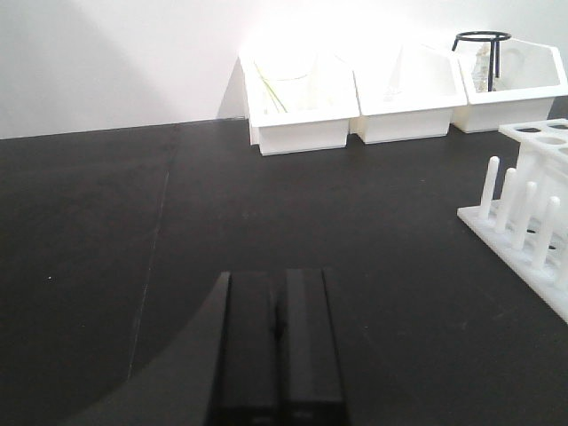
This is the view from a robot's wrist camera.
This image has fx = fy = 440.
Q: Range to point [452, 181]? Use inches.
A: 21.2 in
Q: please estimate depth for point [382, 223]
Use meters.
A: 0.464 m
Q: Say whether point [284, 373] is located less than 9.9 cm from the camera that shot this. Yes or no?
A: Yes
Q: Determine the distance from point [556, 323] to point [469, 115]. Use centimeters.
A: 40.4 cm
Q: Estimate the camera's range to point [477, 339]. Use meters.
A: 0.317 m
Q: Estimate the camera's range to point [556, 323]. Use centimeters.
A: 32.5 cm
